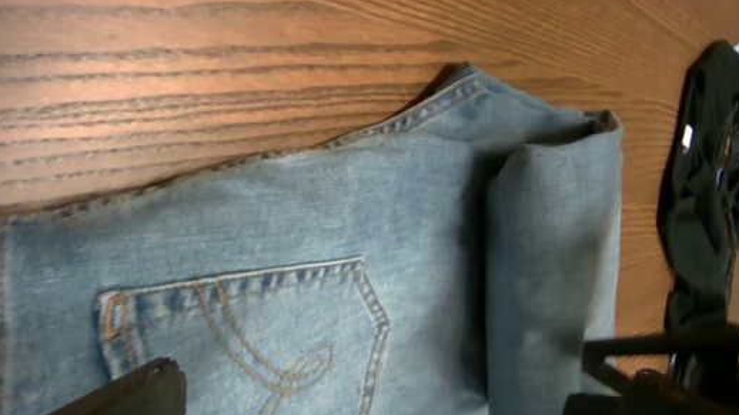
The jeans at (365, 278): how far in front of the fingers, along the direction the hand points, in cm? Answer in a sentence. Along where the gripper points, the separation between its tips and the jeans at (365, 278) is 14 centimetres.
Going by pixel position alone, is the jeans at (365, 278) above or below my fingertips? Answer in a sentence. The jeans at (365, 278) appears above the fingertips in the image.
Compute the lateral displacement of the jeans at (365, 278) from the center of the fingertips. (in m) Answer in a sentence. Taken left-right from the claw, the jeans at (365, 278) is located 0.02 metres left.
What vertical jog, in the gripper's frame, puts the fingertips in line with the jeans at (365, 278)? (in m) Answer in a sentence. The up/down offset of the jeans at (365, 278) from the tool axis, in the tool frame, is 0.06 metres down.
